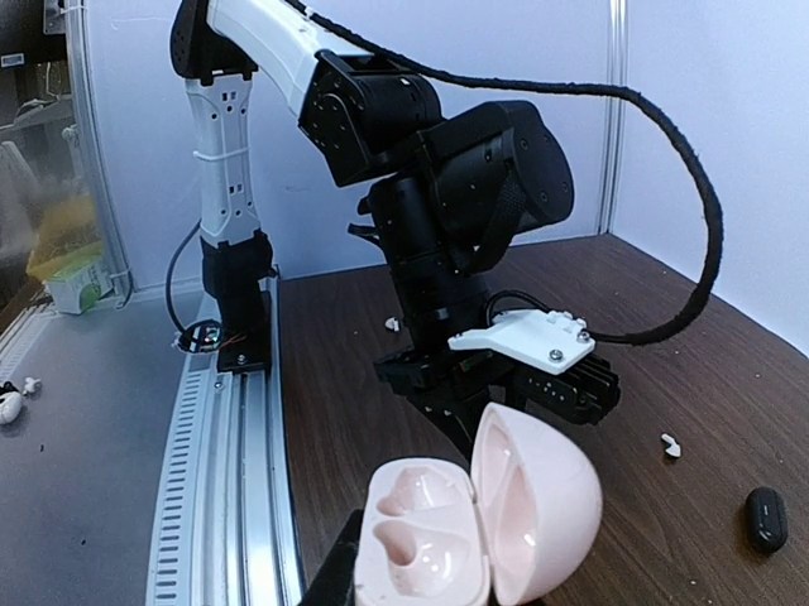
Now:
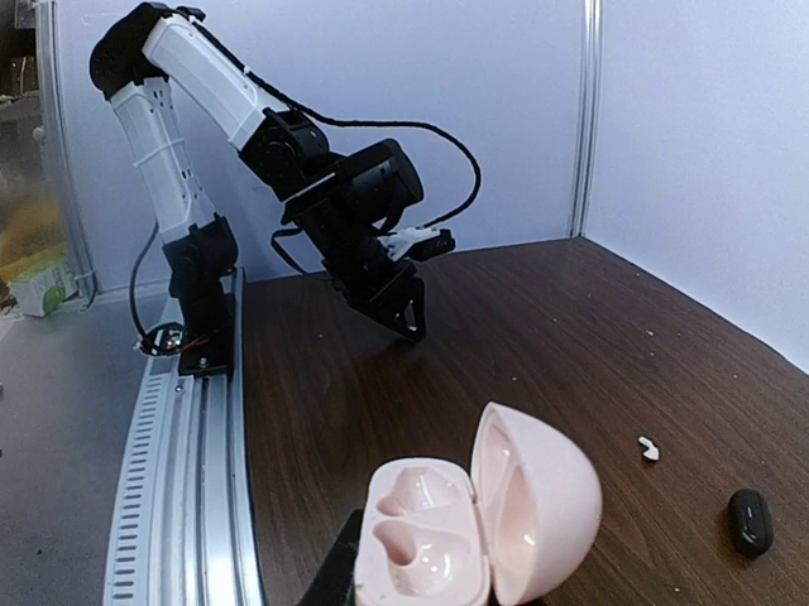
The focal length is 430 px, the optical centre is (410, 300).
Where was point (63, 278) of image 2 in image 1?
[99, 276]
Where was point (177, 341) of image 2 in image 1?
[215, 338]
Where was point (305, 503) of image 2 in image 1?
[342, 494]
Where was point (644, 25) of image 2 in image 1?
[669, 22]
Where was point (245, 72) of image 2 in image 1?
moved
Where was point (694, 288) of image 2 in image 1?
[719, 286]
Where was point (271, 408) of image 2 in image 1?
[308, 403]
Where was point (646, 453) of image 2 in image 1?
[668, 450]
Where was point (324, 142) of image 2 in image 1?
moved
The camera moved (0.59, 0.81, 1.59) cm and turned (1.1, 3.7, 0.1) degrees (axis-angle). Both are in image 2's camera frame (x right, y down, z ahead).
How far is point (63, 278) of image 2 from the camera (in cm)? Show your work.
Same point in image 1: (99, 276)
Lens distortion: too large to triangulate
Depth ≈ 60.1 cm
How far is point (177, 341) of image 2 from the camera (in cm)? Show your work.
Same point in image 1: (215, 338)
Lens distortion: too large to triangulate
Depth ≈ 51.3 cm
